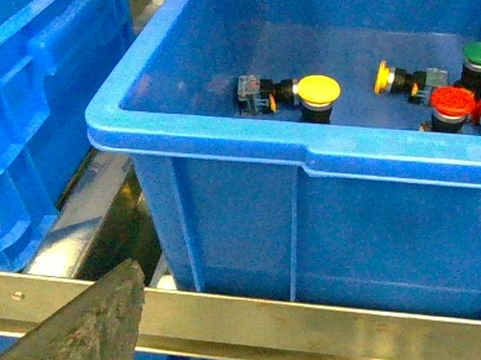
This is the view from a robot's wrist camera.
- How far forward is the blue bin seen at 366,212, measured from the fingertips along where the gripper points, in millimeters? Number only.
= 146
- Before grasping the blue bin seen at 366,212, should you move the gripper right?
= yes
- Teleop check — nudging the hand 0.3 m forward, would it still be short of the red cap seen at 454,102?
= yes
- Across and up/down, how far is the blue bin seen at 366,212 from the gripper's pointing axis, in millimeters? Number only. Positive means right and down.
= [31, 86]
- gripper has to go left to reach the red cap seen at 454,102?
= no
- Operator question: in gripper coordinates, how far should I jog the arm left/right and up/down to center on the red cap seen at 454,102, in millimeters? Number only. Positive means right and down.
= [149, 115]
